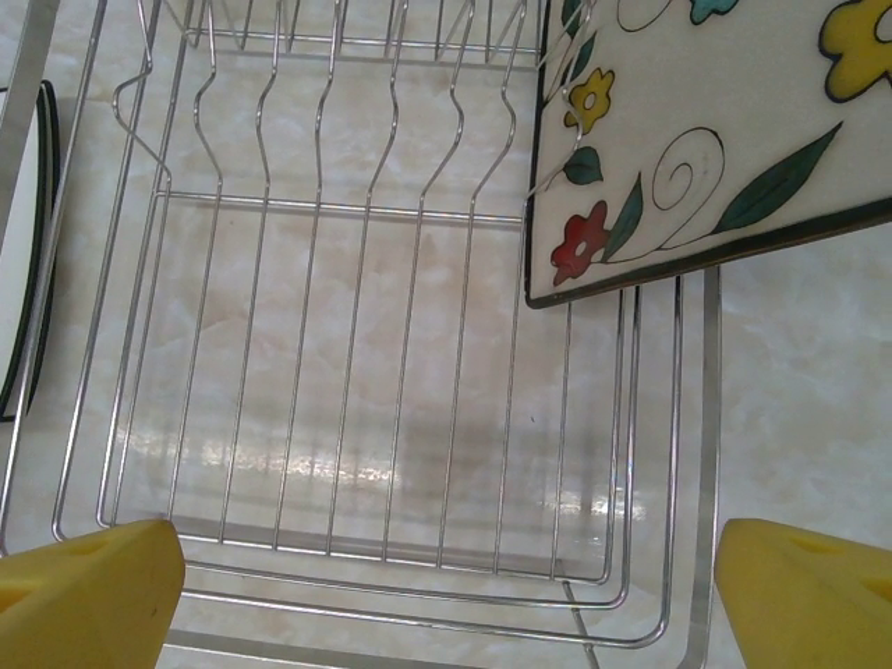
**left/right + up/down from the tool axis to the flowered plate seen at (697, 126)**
9.9 cm right, 5.5 cm up

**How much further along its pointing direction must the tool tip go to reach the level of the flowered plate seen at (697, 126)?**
16.0 cm

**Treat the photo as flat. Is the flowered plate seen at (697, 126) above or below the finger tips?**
above

